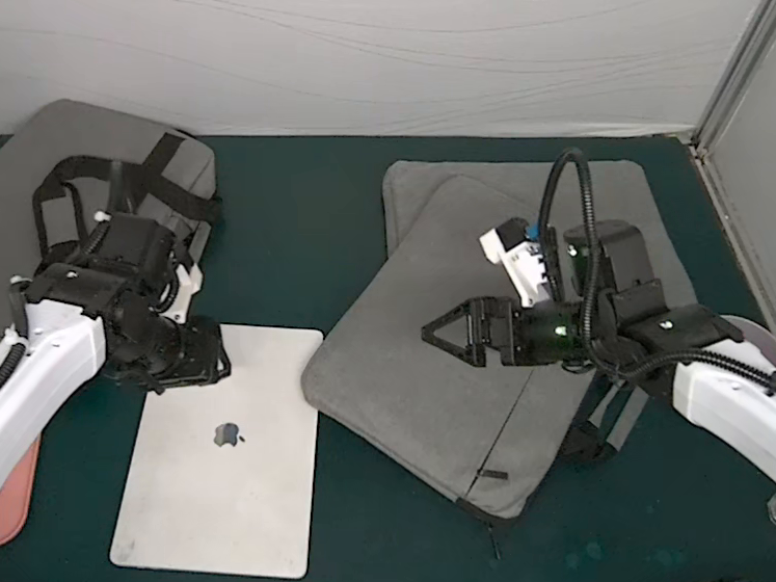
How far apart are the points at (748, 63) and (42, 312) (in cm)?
105.6
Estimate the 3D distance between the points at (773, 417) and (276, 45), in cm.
80.3
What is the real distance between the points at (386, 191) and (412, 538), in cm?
49.5
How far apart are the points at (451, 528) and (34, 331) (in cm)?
53.6
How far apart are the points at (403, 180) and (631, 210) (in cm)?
33.5
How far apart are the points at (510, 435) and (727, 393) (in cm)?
36.3
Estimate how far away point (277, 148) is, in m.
1.14
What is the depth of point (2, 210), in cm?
109.0
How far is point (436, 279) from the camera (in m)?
1.02
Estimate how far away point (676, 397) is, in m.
0.59
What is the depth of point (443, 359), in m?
0.94
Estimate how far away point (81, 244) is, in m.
1.03
